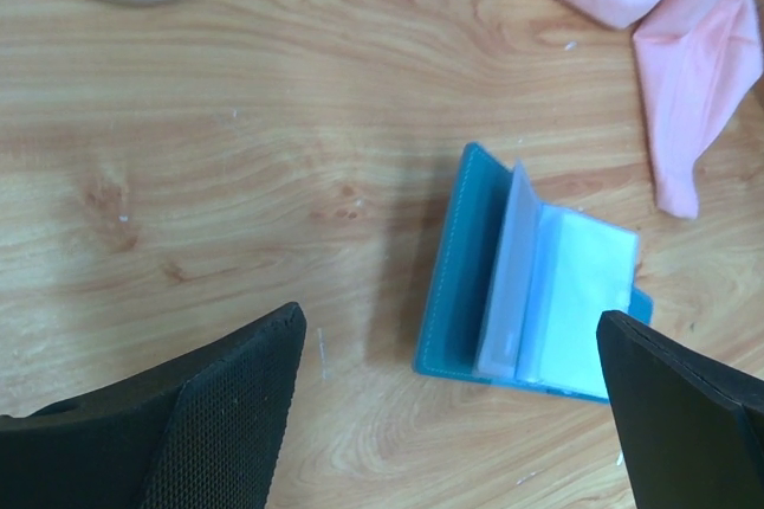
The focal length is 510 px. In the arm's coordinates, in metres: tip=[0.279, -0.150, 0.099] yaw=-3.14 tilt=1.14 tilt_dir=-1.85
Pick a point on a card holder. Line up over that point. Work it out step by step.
Card holder: pixel (477, 301)
Spot straight below the gripper: (348, 323)
Error right in the image ~ 0.051 m
Error up in the image ~ 0.011 m
Image right, in the arm's axes = (cos(yaw), sin(yaw)) = (cos(-3.14), sin(-3.14)) = (-1.000, -0.002)
Image up, in the arm's axes = (-sin(yaw), cos(yaw)) = (0.002, -1.000)
Move = error right * image right + error up * image up = 0.051 * (-1.000, -0.002) + 0.011 * (0.002, -1.000) = (-0.051, -0.011) m
Goal = tip + move = (0.279, -0.150) + (-0.051, -0.011) = (0.228, -0.161) m
Distance to move = sqrt((-0.051)**2 + (-0.011)**2) = 0.052 m
Lined up already (within 0.02 m)? 0.052 >= 0.02, so no
